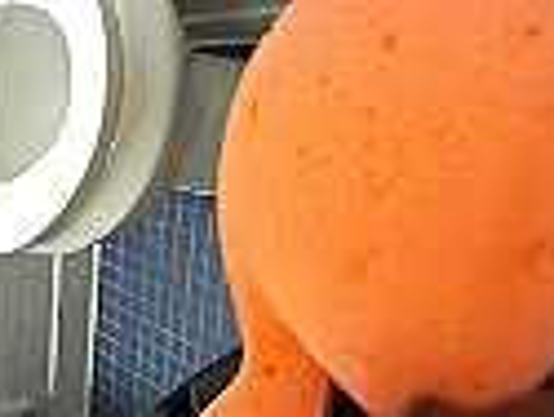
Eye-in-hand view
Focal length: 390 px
The toilet at <104, 166> appears at a camera distance of 384 mm.
The camera is separated from the surface at <166, 95> by 364 mm.
Of the surface at <15, 303> and the surface at <81, 166>, the one with the larger depth is the surface at <15, 303>.
Straight-line distance, the surface at <81, 166> to the toilet at <104, 166>: 19 mm.
